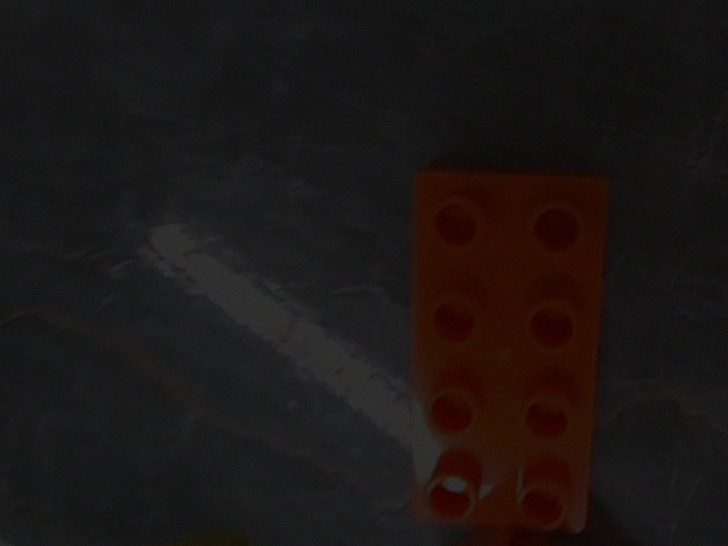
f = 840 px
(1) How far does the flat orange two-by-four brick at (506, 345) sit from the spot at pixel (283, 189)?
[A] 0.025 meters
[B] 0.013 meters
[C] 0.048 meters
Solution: C
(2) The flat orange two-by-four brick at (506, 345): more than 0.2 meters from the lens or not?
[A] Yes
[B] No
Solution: B
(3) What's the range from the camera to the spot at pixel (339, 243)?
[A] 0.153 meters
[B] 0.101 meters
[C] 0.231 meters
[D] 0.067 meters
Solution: A
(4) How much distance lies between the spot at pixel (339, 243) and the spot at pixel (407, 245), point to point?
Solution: 0.012 meters
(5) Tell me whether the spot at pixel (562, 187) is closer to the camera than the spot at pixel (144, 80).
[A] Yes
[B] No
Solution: A
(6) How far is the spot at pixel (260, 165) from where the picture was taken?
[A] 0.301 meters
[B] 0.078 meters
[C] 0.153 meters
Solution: C
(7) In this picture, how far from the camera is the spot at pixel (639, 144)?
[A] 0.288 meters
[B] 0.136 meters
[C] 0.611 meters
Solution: B
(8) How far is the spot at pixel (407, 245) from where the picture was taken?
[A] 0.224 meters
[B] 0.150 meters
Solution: B
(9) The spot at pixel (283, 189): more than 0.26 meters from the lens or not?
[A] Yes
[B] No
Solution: B
